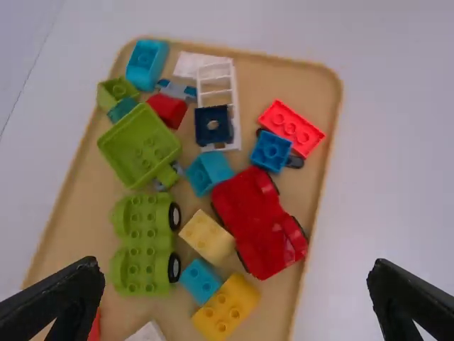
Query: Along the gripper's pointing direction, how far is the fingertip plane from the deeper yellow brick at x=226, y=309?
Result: The axial distance from the jaws to the deeper yellow brick at x=226, y=309 is 9.4 cm.
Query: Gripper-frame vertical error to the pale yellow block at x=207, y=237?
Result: The TCP, moving up or down in gripper coordinates to center on the pale yellow block at x=207, y=237, needs to go 9.2 cm down.
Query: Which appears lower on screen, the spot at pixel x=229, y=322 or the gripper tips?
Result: The spot at pixel x=229, y=322 is lower in the photo.
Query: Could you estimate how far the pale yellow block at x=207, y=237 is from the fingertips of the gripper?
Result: Distance from the claw tips to the pale yellow block at x=207, y=237 is estimated at 16.3 cm.
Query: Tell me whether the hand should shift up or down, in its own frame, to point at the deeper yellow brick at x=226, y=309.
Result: In the tool frame, the vertical direction toward the deeper yellow brick at x=226, y=309 is down.
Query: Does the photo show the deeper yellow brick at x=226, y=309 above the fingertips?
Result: No.
